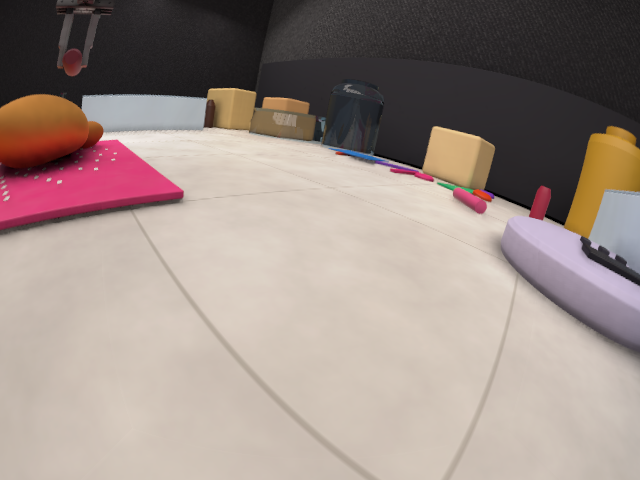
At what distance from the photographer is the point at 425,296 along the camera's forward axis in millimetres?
181

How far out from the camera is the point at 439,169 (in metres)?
0.965

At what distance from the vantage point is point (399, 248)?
0.833ft

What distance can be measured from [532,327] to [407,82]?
60.69 inches

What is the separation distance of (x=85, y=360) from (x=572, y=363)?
0.276 metres

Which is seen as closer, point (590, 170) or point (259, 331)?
point (259, 331)

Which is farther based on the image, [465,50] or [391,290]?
[465,50]

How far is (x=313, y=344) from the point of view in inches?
4.87

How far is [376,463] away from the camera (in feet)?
0.235

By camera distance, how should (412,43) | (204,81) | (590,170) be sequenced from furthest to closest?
(204,81)
(412,43)
(590,170)

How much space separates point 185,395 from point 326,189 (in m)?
0.370

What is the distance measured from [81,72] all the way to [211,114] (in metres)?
1.129

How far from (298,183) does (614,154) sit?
91.3cm

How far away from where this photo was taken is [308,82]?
1797 mm

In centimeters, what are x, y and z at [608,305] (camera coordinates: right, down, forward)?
(25.5, 5.8, 14.5)

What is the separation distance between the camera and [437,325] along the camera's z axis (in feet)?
0.497

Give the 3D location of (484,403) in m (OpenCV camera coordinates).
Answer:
(0.076, 0.076, 0.098)

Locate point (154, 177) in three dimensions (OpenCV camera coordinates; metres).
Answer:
(-0.202, -0.076, 0.292)

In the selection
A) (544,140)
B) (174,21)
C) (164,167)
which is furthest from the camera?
(174,21)

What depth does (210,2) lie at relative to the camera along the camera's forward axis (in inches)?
62.48

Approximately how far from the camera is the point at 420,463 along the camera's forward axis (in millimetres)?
71

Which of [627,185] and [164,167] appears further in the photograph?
[627,185]

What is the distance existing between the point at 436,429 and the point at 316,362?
0.194 feet
